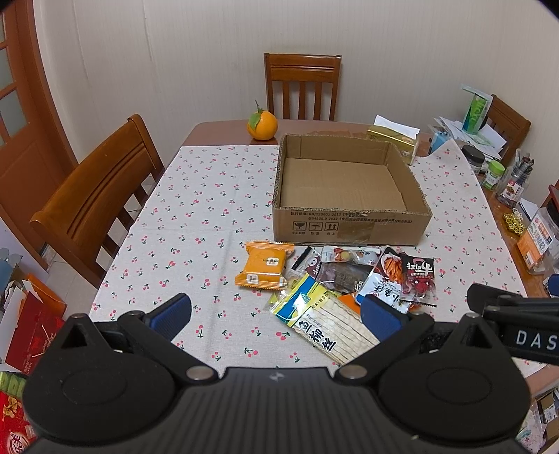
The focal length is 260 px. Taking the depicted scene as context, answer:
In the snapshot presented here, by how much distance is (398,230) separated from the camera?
385 mm

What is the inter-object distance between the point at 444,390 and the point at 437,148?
28.78 inches

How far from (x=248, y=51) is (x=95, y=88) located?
103.6cm

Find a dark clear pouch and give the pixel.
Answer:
(344, 274)

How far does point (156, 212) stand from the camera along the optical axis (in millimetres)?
482

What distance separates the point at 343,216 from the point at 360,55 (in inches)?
47.18

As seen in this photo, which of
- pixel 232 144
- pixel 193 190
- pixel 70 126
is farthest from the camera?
pixel 70 126

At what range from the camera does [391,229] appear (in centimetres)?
38.6

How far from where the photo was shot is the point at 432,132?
3.994 feet

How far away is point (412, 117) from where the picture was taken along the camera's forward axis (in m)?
1.29

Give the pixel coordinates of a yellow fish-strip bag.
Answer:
[322, 326]

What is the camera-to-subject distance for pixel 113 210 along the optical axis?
0.50m

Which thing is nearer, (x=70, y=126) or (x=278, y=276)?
(x=278, y=276)

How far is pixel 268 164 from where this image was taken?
58.1 cm

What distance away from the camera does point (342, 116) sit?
4.417ft

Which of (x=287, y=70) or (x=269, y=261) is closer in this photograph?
(x=269, y=261)

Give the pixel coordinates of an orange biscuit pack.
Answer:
(265, 267)

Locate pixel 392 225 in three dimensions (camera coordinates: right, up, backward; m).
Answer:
(0.180, 0.015, -0.377)

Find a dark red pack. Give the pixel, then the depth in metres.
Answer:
(419,275), 0.323 metres

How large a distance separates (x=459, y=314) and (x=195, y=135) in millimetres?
772

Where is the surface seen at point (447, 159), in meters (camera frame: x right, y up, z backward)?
(0.453, 0.202, -0.564)
